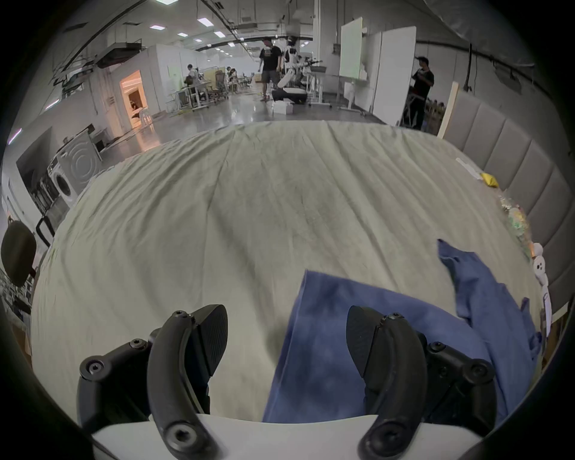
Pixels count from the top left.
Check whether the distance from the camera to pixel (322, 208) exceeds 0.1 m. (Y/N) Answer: Y
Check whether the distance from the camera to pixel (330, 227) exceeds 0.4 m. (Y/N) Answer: N
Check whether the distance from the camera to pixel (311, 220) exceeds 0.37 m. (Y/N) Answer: N
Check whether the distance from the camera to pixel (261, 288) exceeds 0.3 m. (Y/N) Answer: N
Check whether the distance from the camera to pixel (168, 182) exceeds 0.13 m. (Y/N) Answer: Y
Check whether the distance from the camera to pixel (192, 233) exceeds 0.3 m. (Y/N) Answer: N
